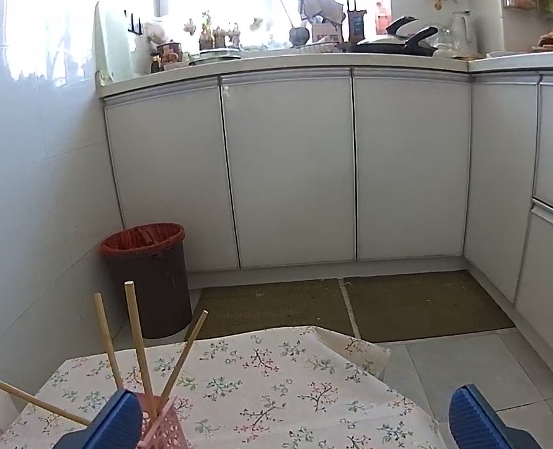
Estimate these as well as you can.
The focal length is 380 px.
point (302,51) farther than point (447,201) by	13.4 inches
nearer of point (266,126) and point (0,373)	point (0,373)
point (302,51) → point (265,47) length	7.6 inches
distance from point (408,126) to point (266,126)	17.6 inches
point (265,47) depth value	64.8 inches
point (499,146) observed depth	38.2 inches
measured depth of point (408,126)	45.3 inches
